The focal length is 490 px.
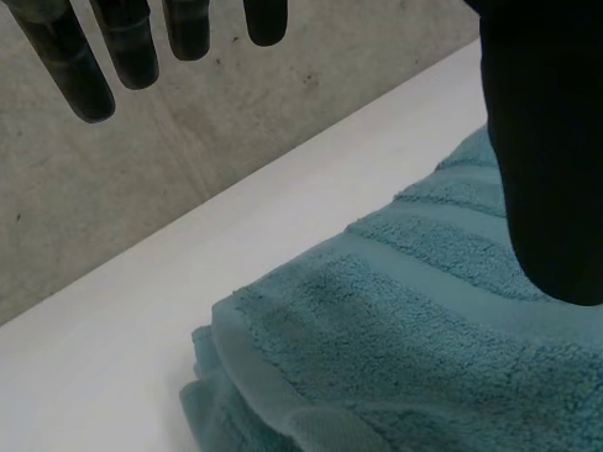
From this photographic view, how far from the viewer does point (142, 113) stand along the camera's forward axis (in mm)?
598

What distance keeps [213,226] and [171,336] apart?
177mm

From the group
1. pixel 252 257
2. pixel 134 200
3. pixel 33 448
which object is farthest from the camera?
pixel 134 200

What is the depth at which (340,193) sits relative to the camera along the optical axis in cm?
53.6

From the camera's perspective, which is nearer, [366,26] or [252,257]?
[252,257]

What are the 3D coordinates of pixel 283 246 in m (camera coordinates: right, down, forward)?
(-0.018, 0.020, 0.487)

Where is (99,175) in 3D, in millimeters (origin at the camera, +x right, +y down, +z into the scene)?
(-248, -61, 585)

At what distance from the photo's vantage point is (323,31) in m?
0.693

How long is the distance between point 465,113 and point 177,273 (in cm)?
38.8

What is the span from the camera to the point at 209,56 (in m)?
0.625

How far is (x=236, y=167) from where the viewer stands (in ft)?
2.177

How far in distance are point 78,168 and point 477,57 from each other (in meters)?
0.596

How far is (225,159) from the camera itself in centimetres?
65.5

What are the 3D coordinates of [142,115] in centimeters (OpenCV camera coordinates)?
(-19.9, -13.8, 59.8)

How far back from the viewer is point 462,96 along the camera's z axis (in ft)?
2.104

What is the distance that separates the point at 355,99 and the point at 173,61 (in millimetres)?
274

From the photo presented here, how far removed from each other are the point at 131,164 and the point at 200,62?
160 mm

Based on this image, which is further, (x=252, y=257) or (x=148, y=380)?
(x=252, y=257)

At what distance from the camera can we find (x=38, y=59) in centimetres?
53.8

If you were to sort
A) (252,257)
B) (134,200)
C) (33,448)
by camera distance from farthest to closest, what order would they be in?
(134,200) → (252,257) → (33,448)

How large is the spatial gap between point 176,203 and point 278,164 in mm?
147

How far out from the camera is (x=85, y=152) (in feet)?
1.884
